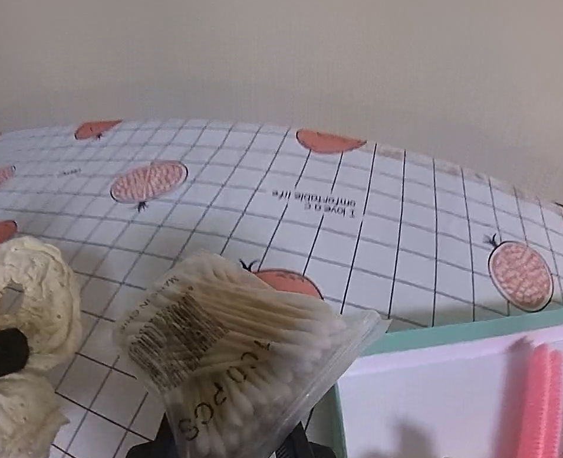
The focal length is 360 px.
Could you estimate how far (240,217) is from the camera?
273 mm

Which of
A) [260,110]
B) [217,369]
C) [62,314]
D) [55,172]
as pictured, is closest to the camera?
[217,369]

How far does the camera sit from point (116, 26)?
0.390m

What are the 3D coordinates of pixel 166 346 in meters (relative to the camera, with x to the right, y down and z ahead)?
(-0.038, 0.038, 0.110)

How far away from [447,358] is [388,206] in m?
0.133

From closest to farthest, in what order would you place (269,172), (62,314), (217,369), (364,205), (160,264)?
(217,369)
(62,314)
(160,264)
(364,205)
(269,172)

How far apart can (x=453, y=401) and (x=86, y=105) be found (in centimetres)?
55.6

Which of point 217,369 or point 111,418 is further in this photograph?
point 111,418

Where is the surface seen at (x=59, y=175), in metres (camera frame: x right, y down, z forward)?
(-0.238, -0.072, 0.347)

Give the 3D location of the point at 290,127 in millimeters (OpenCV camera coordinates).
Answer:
(12, -107, 372)

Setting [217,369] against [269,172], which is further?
[269,172]

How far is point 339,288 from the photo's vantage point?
0.224 meters

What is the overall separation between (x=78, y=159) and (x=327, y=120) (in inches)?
11.06

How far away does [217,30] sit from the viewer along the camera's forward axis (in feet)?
1.214

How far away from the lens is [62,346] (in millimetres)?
139

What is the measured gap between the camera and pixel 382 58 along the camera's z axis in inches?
13.44

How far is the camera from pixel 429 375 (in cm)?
17.6

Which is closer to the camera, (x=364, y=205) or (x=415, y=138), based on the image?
(x=364, y=205)

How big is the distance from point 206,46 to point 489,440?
1.457ft

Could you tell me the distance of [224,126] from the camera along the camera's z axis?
381mm

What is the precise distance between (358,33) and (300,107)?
11.0 cm

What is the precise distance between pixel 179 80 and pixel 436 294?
1.225 ft

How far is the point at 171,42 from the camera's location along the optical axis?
0.390 metres
